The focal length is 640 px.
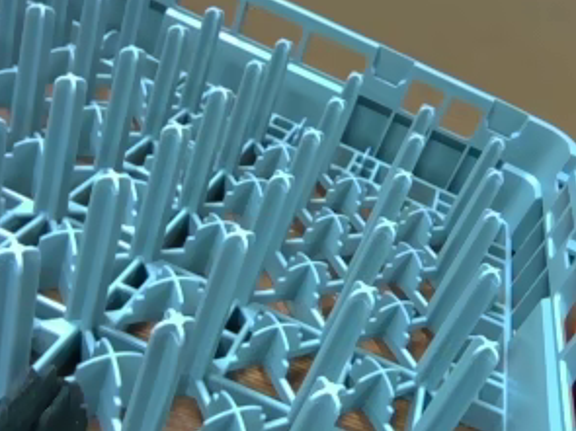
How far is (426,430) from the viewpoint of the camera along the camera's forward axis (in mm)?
269

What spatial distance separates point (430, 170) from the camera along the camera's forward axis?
0.491 metres

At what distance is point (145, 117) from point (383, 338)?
0.680 feet

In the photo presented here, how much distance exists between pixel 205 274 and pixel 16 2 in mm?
229

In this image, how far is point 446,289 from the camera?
1.191ft

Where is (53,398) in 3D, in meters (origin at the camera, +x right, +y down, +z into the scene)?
(-0.032, 0.026, 0.096)

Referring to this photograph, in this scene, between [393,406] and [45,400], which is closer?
[45,400]

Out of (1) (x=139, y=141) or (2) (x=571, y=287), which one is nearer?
(2) (x=571, y=287)

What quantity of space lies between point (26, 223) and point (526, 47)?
0.435m

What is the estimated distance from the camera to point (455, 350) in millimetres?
323

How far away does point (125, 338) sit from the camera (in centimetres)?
29.5

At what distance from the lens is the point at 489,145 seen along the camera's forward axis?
0.441 meters

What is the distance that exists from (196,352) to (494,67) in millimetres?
420

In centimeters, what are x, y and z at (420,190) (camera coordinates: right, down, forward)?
(10.5, -2.0, 49.0)

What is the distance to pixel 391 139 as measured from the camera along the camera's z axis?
49.2cm

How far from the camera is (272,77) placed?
432 mm

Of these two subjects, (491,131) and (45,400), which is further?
(491,131)

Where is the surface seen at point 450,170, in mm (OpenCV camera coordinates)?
(128, -35, 486)

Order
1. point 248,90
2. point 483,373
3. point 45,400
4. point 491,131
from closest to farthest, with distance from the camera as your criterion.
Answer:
point 45,400, point 483,373, point 248,90, point 491,131

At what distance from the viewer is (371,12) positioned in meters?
0.581

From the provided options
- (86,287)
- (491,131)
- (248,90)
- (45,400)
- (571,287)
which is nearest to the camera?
(45,400)

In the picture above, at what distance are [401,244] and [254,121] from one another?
0.136 m

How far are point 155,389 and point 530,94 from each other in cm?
48.0
